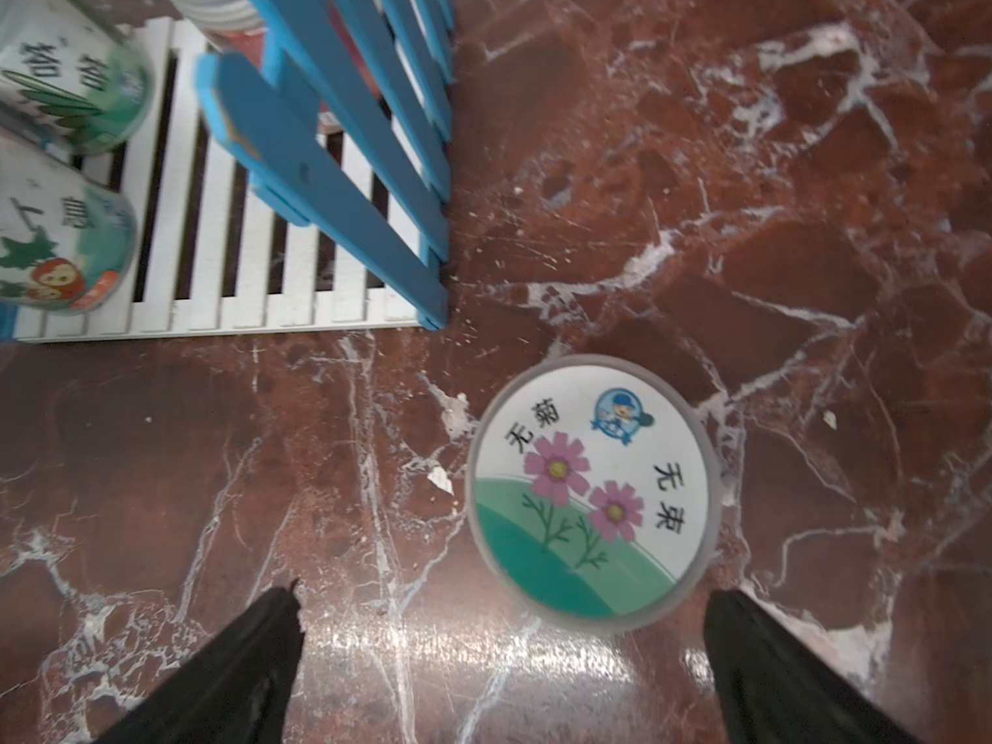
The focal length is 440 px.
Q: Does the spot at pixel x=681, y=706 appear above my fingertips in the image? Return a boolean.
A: False
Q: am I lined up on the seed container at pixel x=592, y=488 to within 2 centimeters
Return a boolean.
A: False
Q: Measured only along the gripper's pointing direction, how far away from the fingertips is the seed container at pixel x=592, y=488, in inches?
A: 2.0
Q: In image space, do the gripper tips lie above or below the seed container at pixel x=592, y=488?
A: Below
